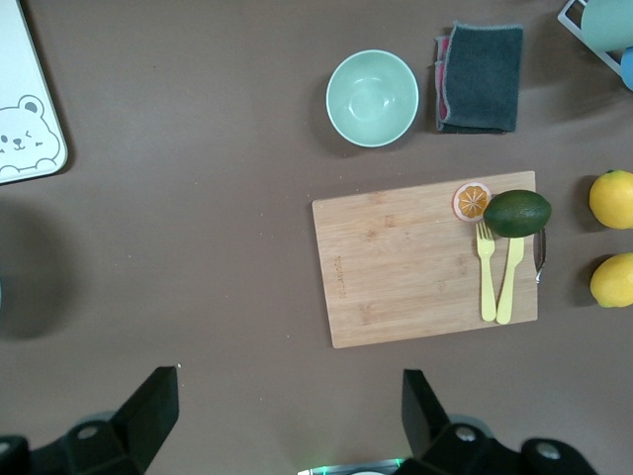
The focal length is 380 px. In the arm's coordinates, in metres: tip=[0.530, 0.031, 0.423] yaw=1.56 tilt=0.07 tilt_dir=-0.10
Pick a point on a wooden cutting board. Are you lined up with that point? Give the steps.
Wooden cutting board: at (399, 257)
Where the gripper would land: (310, 225)
Offset right in the image ≈ 0.134 m
Offset up in the image ≈ -0.050 m
Image right, in the arm's axes = (cos(yaw), sin(yaw)) = (cos(1.56), sin(1.56)) = (0.011, 1.000)
Image up, in the arm's axes = (-sin(yaw), cos(yaw)) = (-1.000, 0.011)
Move = offset right × image right + offset up × image up = 0.134 × (0.011, 1.000) + (-0.050) × (-1.000, 0.011) = (0.051, 0.133) m
Goal = tip + move = (0.530, 0.031) + (0.051, 0.133) = (0.581, 0.164) m
Length of the move = √(0.051² + 0.133²) = 0.142 m
Lined up (within 0.02 m)? 0.142 ≥ 0.02, so no
